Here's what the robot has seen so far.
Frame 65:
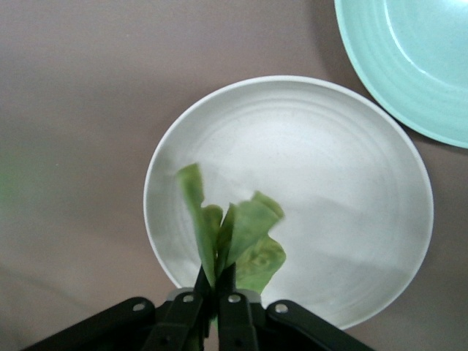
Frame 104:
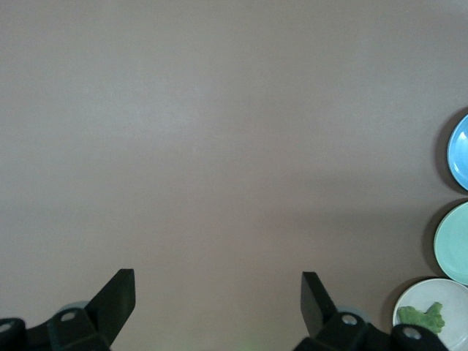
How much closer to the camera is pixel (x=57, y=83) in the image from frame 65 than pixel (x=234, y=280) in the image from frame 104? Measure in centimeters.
42.9 cm.
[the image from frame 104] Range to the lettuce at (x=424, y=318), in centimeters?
64.3 cm.
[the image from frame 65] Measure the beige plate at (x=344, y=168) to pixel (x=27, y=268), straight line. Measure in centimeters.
34.6 cm.
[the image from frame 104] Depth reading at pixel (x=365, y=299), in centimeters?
65.1 cm.
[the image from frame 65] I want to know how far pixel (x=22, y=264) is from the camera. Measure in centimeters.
31.1 cm.
